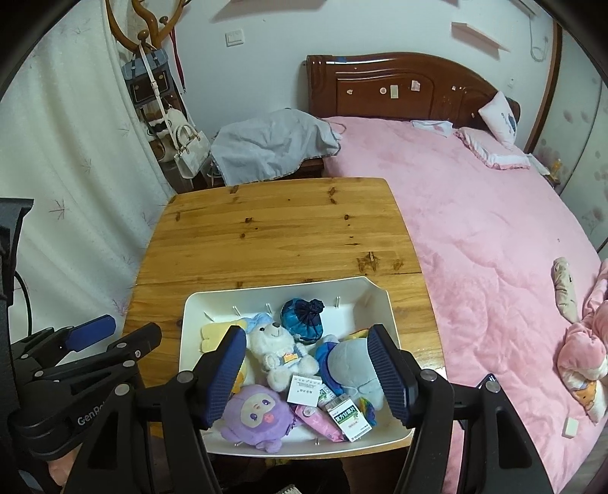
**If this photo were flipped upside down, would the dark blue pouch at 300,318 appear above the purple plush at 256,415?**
no

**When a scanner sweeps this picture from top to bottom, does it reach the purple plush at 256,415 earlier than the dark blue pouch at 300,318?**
no

